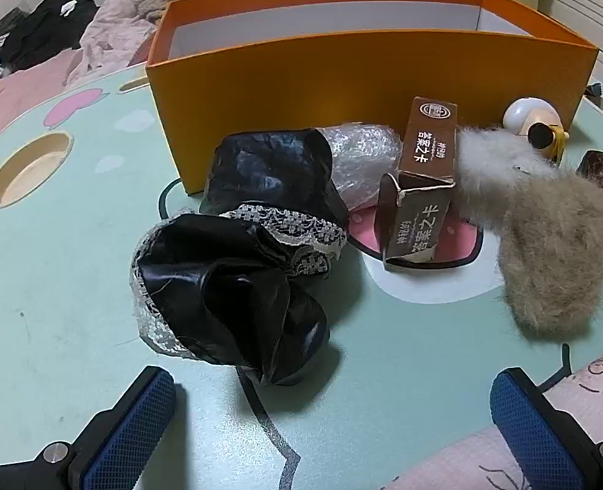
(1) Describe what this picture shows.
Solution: A gripper's two jaws reach over a pale green table with cartoon designs, where a shiny black item with lace trim, a small dark brown box with Chinese writing, and fluffy grey and tan items sit in front of a large open orange box.
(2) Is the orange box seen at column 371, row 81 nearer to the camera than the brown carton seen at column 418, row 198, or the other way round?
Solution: the brown carton
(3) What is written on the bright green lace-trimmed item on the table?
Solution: The lace-trimmed item is black and shiny rather than bright green, and no writing can be seen on it.
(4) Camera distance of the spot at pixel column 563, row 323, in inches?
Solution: approx. 4.2 inches
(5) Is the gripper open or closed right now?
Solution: The gripper is open, with its two jaws spread wide apart.
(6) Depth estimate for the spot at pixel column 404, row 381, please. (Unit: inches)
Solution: approx. 4.5 inches
